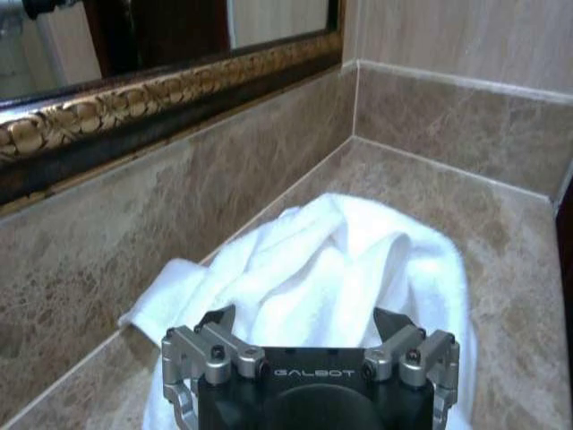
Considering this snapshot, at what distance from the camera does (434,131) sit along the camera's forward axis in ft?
1.751

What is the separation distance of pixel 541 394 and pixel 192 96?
374 mm

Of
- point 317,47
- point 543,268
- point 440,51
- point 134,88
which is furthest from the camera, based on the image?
point 440,51

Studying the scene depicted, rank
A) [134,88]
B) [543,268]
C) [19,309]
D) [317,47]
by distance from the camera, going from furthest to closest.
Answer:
[317,47] > [543,268] > [134,88] > [19,309]

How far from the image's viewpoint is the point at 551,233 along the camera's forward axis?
406 millimetres

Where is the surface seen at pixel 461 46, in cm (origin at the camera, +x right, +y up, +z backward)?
(28.6, 21.5, -48.5)

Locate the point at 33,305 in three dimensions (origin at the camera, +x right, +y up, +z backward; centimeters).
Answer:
(-19.0, -4.9, -21.4)

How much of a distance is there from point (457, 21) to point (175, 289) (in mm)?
525

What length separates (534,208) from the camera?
17.69 inches

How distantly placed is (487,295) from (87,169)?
0.403 m

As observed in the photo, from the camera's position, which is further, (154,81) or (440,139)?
(440,139)

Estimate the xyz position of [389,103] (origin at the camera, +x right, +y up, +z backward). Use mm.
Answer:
(193, 166, -563)

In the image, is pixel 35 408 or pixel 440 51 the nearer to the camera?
pixel 35 408

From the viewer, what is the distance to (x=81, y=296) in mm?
242

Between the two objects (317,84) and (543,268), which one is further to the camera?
(317,84)

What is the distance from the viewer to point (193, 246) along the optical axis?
1.072ft

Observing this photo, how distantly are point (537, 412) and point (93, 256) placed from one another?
1.238 ft

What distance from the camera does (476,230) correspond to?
0.404m

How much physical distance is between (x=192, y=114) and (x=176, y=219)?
3.25 inches

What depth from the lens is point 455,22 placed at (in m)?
0.480

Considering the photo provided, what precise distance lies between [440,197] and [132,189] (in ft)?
1.414

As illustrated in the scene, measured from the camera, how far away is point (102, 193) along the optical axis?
24.2cm

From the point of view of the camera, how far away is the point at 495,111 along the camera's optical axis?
47.4cm
